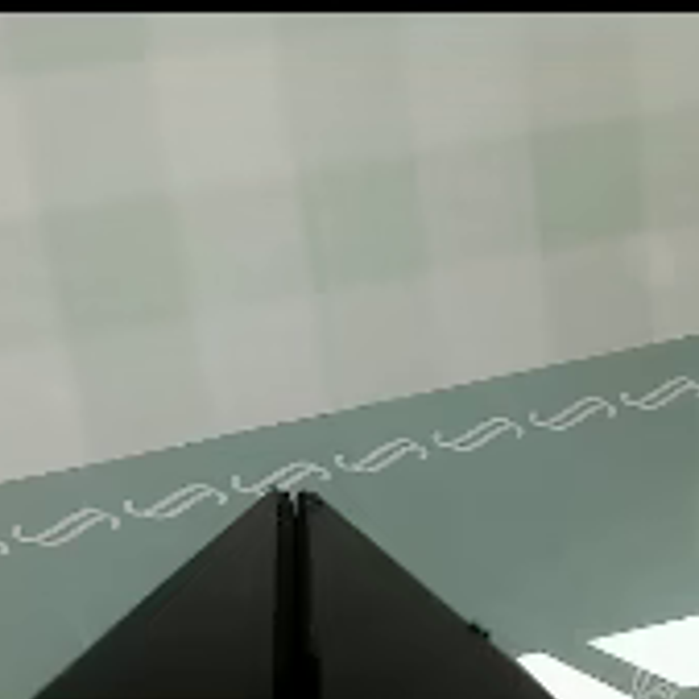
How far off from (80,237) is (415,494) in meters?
0.14

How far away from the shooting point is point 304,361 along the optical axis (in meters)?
0.32

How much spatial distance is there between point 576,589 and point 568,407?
0.222 ft

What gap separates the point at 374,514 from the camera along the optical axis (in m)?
0.33

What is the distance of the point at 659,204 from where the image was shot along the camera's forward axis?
0.34m

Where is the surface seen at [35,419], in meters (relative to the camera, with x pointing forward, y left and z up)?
(0.301, 0.096, -0.022)

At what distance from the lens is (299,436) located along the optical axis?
0.32m

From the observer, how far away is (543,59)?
32.5cm

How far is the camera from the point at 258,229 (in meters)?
0.31

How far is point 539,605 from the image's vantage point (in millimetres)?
356

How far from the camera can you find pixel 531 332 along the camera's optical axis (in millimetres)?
339

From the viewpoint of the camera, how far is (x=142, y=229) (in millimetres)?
301

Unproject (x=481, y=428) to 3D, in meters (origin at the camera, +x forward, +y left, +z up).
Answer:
(0.339, -0.045, -0.027)

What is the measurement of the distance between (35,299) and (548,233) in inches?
6.56

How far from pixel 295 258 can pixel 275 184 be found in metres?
0.02

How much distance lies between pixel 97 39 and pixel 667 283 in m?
0.20

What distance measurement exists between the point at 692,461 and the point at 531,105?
141 millimetres

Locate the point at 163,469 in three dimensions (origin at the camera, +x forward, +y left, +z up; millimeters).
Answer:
(313, 59, -38)
